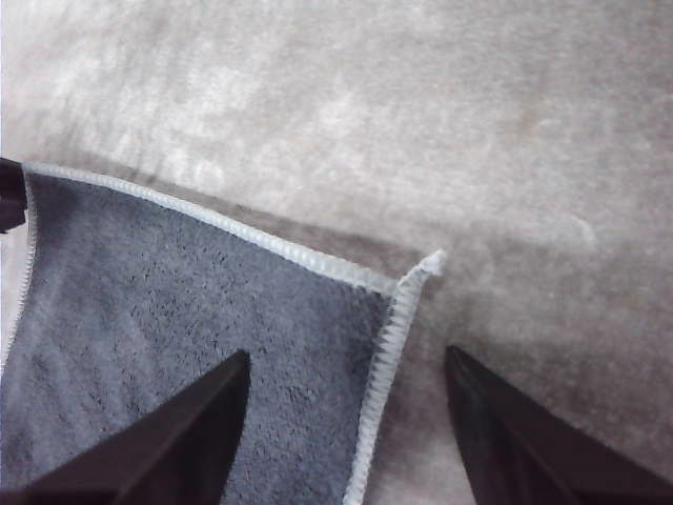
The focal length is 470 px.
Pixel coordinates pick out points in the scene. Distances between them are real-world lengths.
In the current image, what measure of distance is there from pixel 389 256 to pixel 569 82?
0.218ft

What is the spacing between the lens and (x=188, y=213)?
19.6cm

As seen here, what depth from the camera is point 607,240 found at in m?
0.111

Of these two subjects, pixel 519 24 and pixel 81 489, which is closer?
pixel 81 489

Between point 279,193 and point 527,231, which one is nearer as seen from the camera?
point 527,231

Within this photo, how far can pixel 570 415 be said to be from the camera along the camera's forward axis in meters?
0.108

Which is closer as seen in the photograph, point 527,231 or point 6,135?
point 527,231

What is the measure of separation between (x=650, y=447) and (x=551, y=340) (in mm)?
28

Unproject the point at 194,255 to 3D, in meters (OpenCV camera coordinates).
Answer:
(-0.063, 0.002, 0.199)

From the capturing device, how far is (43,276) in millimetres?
277

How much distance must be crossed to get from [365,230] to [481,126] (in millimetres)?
46

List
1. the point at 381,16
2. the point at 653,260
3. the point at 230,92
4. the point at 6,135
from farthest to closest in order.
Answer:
1. the point at 6,135
2. the point at 230,92
3. the point at 381,16
4. the point at 653,260

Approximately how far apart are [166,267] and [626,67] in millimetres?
181

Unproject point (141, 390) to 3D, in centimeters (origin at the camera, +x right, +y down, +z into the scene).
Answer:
(-8.6, 5.9, 20.1)

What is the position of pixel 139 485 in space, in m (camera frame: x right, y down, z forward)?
(-0.030, 0.034, 0.070)

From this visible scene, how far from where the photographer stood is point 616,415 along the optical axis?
0.338ft

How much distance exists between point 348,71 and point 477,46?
47 mm

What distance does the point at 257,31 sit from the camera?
0.672 feet

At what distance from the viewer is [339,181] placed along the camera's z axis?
0.161 meters

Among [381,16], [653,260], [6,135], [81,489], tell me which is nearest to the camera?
[81,489]

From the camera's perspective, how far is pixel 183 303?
0.197m

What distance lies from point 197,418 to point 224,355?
0.090 meters

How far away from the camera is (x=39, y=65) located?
1.159 ft
